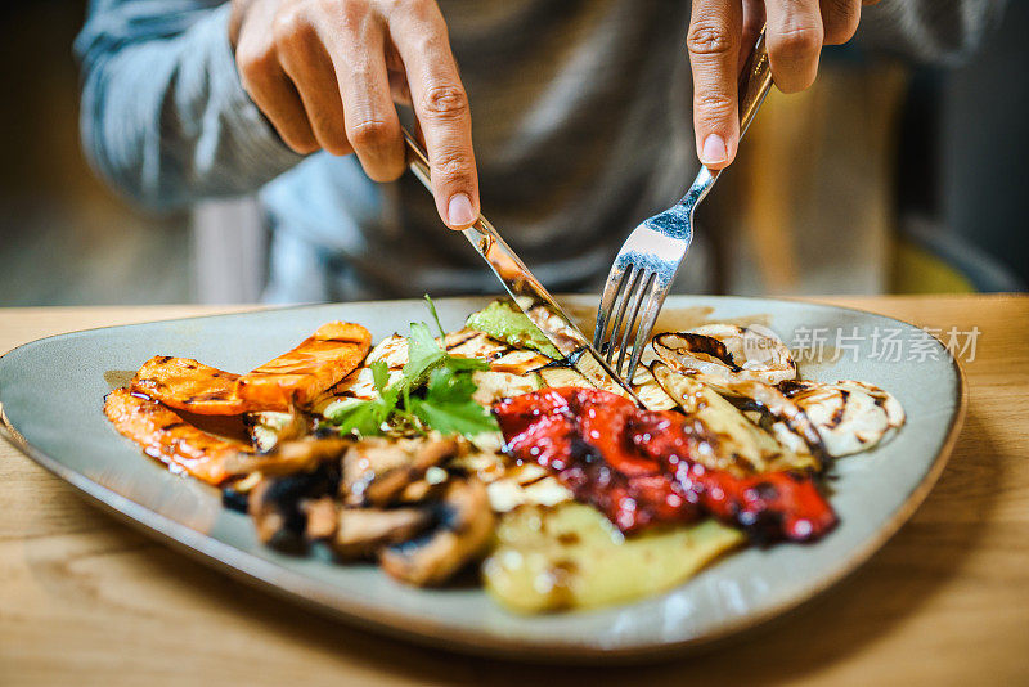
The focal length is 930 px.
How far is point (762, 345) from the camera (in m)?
0.344
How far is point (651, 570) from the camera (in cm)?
22.3
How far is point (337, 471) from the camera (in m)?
0.256
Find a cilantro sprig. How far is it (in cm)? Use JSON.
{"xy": [421, 393], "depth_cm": 31.5}
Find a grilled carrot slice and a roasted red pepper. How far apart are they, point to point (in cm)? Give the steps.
Grilled carrot slice: at (171, 436), depth: about 28.2 cm
Roasted red pepper: at (652, 467), depth: about 26.0 cm
Difference in the image plane: about 14.3 cm
Depth difference = 28.2 - 26.0 = 2.2 cm
Distance = sqrt(difference in the image plane^2 + depth difference^2) = sqrt(14.3^2 + 2.2^2) = 14.5 cm
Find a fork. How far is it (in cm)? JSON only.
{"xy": [665, 242], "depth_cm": 33.6}
